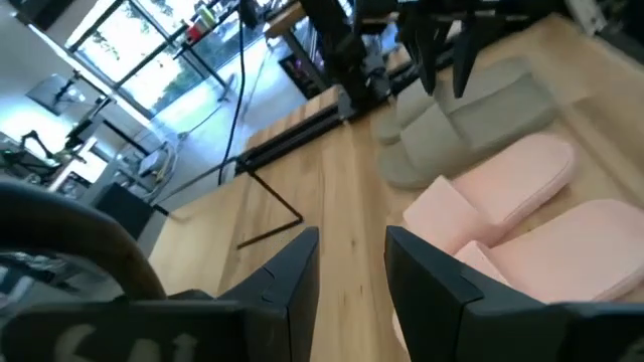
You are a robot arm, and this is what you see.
Operator: right of the claw: the pink slide at pixel <468, 209>?
[1] Yes [2] No
Robot: [1]
Operator: What is the projected distance from the fingertips to the pink slide at pixel <468, 209> along the approach direction?
[1] 42.3 centimetres [2] 11.9 centimetres [3] 79.8 centimetres [4] 22.5 centimetres
Robot: [4]
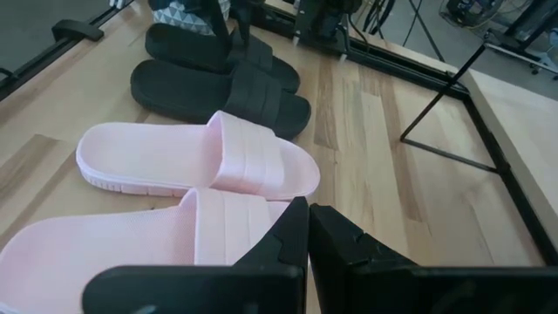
Operator: right of the claw: the pink slide at pixel <150, 160>?
[1] Yes [2] No
Robot: [2]
Operator: What is the projected distance from the fingertips to the black slide at pixel <183, 92> along the approach direction?
[1] 26.9 centimetres [2] 18.8 centimetres [3] 55.0 centimetres [4] 38.4 centimetres
Robot: [1]
